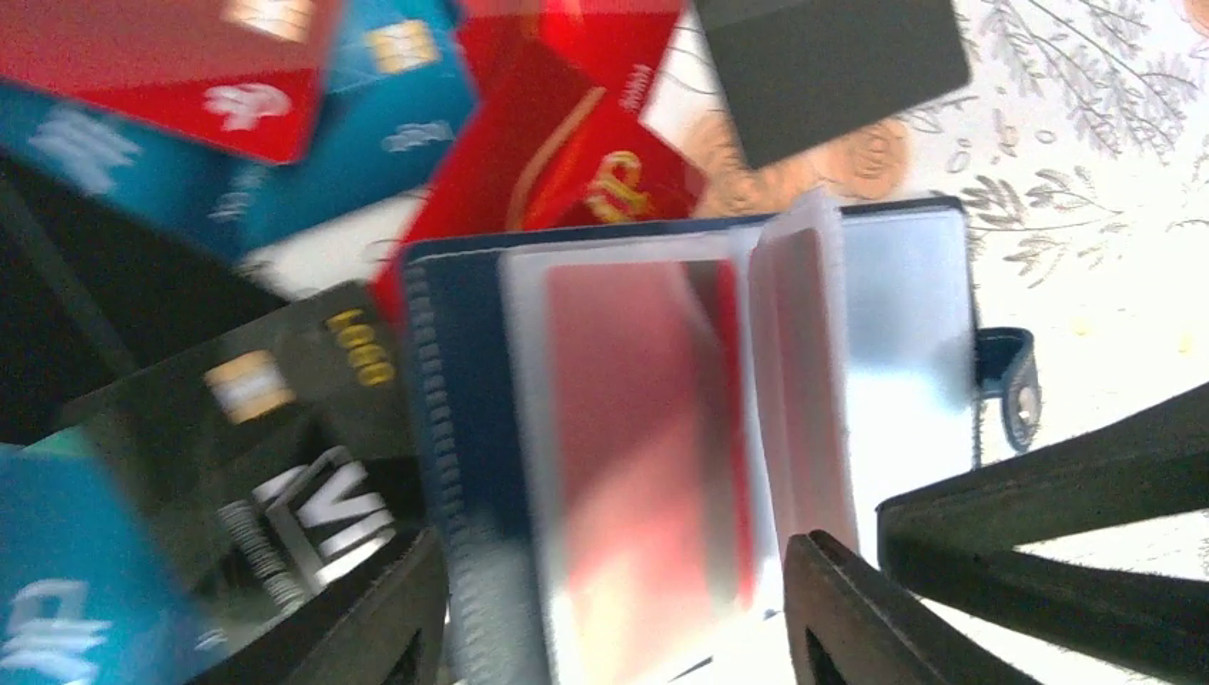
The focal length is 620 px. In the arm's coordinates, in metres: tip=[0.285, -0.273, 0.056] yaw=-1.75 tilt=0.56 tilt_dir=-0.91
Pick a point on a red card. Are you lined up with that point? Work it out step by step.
Red card: at (203, 67)
Going straight down, the gripper lands at: (565, 513)
Gap right in the image ≈ -0.062 m
Gap up in the image ≈ 0.083 m
Image right, in the arm's axes = (cos(yaw), sin(yaw)) = (cos(-1.75), sin(-1.75)) = (-0.178, -0.984)
Image up, in the arm's axes = (-sin(yaw), cos(yaw)) = (0.984, -0.178)
Move = gap right · image right + gap up · image up = -0.062 · (-0.178, -0.984) + 0.083 · (0.984, -0.178) = (0.093, 0.046) m
Goal = tip + move = (0.285, -0.273) + (0.093, 0.046) = (0.378, -0.227) m
Distance to move = √(0.093² + 0.046²) = 0.104 m
Lined up (within 0.02 m)? 0.104 ≥ 0.02, so no
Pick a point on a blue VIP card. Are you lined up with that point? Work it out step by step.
Blue VIP card: at (103, 624)
Going straight down, the gripper lands at: (565, 513)
Gap right in the image ≈ -0.080 m
Gap up in the image ≈ -0.014 m
Image right, in the arm's axes = (cos(yaw), sin(yaw)) = (cos(-1.75), sin(-1.75)) = (-0.178, -0.984)
Image up, in the arm's axes = (-sin(yaw), cos(yaw)) = (0.984, -0.178)
Move = gap right · image right + gap up · image up = -0.080 · (-0.178, -0.984) + (-0.014) · (0.984, -0.178) = (0.000, 0.081) m
Goal = tip + move = (0.285, -0.273) + (0.000, 0.081) = (0.285, -0.192) m
Distance to move = √(0.000² + 0.081²) = 0.081 m
Lined up (within 0.02 m)? 0.081 ≥ 0.02, so no
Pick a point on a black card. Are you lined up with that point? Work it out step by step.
Black card: at (829, 63)
Going straight down, the gripper lands at: (565, 513)
Gap right in the image ≈ 0.080 m
Gap up in the image ≈ 0.104 m
Image right, in the arm's axes = (cos(yaw), sin(yaw)) = (cos(-1.75), sin(-1.75)) = (-0.178, -0.984)
Image up, in the arm's axes = (-sin(yaw), cos(yaw)) = (0.984, -0.178)
Move = gap right · image right + gap up · image up = 0.080 · (-0.178, -0.984) + 0.104 · (0.984, -0.178) = (0.088, -0.097) m
Goal = tip + move = (0.285, -0.273) + (0.088, -0.097) = (0.373, -0.370) m
Distance to move = √(0.088² + (-0.097)²) = 0.131 m
Lined up (within 0.02 m)? 0.131 ≥ 0.02, so no
